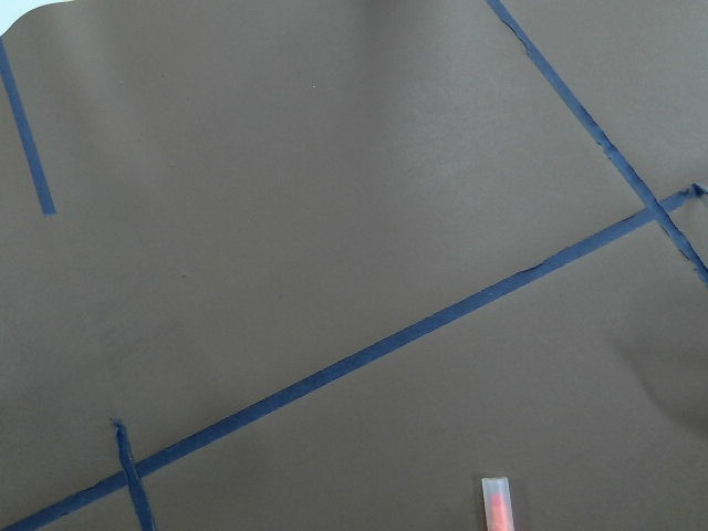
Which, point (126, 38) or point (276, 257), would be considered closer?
point (276, 257)

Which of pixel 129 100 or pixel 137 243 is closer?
pixel 137 243

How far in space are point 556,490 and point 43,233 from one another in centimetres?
40.5

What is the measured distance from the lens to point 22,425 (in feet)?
1.144

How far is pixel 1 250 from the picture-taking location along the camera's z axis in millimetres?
392

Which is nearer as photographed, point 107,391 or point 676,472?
point 676,472

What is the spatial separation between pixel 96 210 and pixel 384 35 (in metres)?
0.271

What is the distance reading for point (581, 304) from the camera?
1.146ft

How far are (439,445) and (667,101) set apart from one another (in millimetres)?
312

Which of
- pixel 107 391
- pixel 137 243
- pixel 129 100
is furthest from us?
pixel 129 100

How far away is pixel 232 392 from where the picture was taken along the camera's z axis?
1.137 ft

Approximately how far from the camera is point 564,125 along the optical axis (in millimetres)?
393

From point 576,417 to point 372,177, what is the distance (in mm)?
217

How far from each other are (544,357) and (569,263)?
6.9 centimetres

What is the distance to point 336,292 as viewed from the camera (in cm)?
36.3

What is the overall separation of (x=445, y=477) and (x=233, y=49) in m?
0.372

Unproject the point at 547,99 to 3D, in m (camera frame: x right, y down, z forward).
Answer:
(0.150, -0.132, 0.401)

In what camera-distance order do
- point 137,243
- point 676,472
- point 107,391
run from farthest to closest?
1. point 137,243
2. point 107,391
3. point 676,472

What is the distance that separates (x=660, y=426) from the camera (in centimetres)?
32.2

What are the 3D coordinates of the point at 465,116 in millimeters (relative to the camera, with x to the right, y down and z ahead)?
(86, -118, 401)

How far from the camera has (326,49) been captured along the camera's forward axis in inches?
16.91

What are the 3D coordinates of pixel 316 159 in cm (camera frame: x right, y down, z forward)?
(-2.9, -8.4, 39.8)

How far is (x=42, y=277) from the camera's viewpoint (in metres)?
0.382
